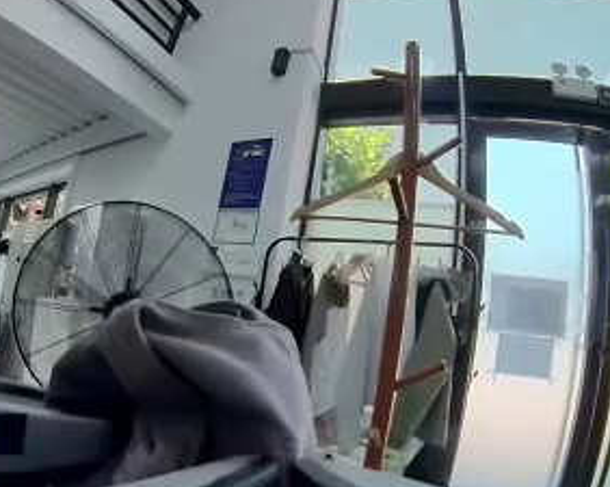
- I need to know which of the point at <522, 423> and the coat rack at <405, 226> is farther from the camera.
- The more distant is the point at <522, 423>.
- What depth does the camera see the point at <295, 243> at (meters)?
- Roughly 1.738 m.
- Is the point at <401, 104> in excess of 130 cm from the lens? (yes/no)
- yes
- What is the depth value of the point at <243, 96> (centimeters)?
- Its depth is about 214.2 cm.
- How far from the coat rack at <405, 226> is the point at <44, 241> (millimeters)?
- It comes to 1094 mm.
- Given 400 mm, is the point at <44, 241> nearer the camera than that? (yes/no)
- no
